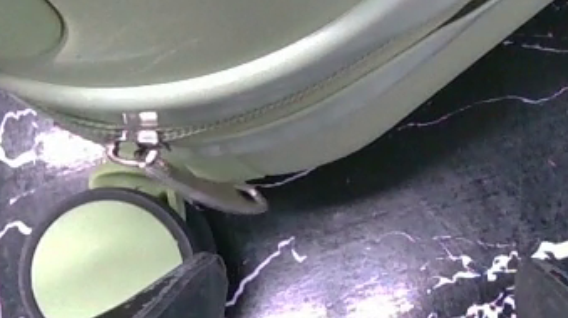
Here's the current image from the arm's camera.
- gripper advance to level with the wheel @ (108, 260): 1.4 inches
- the wheel @ (108, 260) sideways correction: left: 3.2 inches
